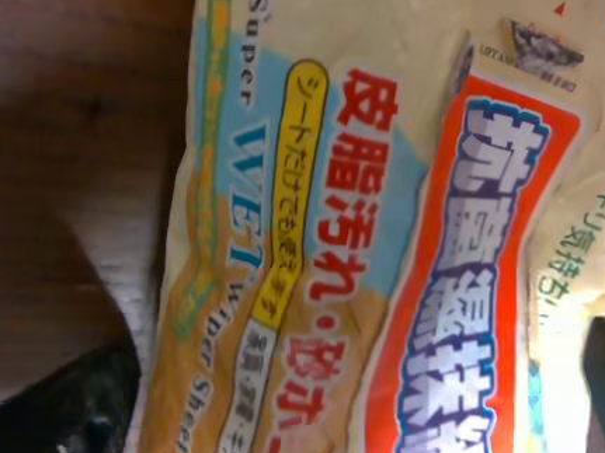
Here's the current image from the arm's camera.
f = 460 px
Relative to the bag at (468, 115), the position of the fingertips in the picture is lower.
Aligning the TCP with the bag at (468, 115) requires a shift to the right.
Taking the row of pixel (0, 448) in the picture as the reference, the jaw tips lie above it.
